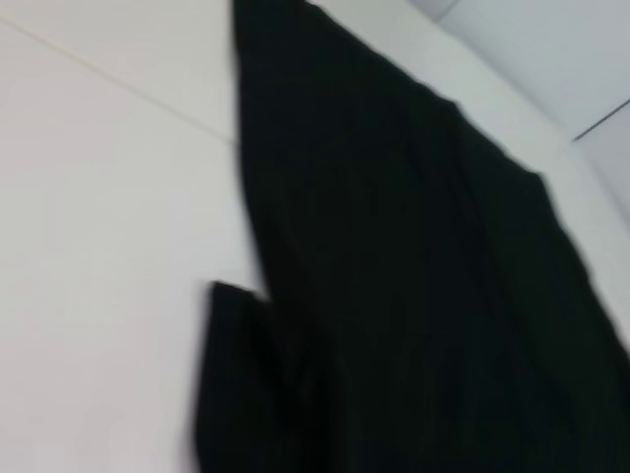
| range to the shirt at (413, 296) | 42.1 centimetres |
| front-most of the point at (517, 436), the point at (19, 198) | the point at (19, 198) |
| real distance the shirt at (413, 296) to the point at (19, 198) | 26.3 centimetres |
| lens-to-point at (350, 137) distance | 50.3 centimetres |
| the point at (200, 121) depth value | 37.7 centimetres |
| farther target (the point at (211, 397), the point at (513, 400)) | the point at (513, 400) |
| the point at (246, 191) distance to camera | 36.5 centimetres |
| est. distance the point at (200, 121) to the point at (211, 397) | 18.5 centimetres |
